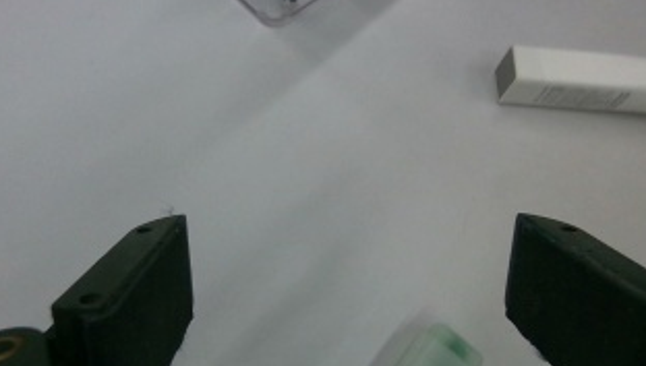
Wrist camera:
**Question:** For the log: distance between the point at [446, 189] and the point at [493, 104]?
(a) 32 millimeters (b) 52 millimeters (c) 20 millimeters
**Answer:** (b)

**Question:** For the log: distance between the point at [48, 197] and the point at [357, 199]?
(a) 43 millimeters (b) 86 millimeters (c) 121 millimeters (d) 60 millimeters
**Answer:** (c)

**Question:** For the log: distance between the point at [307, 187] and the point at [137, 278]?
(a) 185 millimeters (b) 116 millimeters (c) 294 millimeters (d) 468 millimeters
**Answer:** (b)

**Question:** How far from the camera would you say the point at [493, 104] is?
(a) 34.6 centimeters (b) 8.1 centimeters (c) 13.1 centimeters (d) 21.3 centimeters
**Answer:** (d)

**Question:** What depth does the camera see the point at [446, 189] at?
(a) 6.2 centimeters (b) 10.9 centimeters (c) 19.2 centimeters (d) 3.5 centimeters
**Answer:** (c)

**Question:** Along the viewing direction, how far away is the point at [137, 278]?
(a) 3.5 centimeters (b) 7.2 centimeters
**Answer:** (b)

